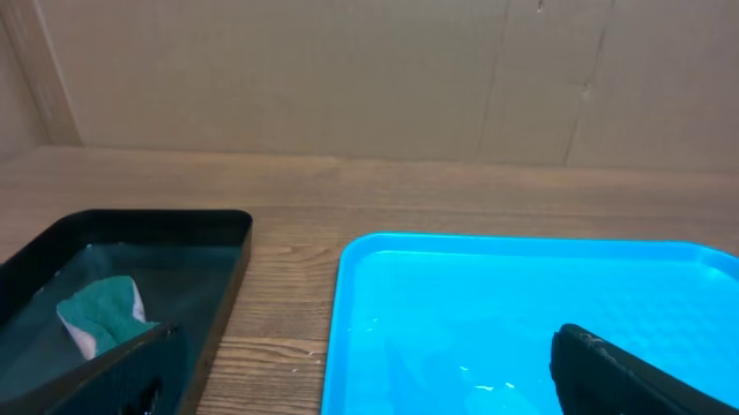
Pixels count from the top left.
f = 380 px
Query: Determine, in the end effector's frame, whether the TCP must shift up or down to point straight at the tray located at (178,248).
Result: down
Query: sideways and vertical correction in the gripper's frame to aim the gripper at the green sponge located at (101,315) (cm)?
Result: left: 20.1 cm and down: 12.1 cm
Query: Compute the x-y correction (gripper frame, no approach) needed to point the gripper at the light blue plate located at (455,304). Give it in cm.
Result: right: 7.5 cm and down: 15.1 cm
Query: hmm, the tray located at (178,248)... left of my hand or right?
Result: left
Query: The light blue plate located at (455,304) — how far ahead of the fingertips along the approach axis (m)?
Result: approx. 0.191 m
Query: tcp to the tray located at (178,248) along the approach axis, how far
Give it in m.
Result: approx. 0.260 m
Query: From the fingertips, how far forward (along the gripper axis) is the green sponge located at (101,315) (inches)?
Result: approx. 5.6 in
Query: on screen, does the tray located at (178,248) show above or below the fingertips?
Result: above
